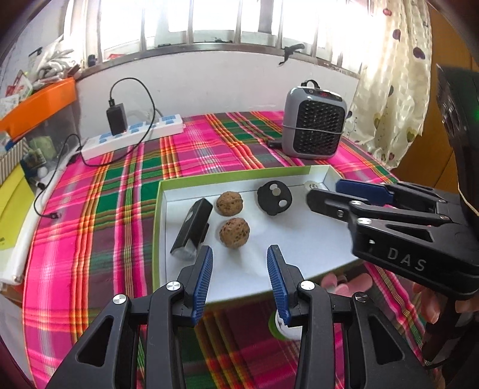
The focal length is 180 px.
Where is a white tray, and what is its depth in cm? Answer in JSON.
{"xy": [299, 239], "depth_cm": 19.7}
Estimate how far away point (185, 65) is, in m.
0.398
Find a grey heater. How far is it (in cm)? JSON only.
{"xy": [314, 123], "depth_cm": 26.7}
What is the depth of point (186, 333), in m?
0.123
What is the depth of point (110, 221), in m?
0.197
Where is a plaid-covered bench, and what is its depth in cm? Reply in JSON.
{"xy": [120, 194], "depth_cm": 23.1}
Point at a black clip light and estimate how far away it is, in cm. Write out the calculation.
Pixel: (192, 230)
Edge pixels: (182, 224), (205, 234)
Size in the image = sqrt((205 - 182)^2 + (234 - 224)^2) = 25 px
Physical size ≈ 2.5 cm
Depth = focal length * physical size / size in the image = 180 * 2.5 / 25 = 18.0 cm
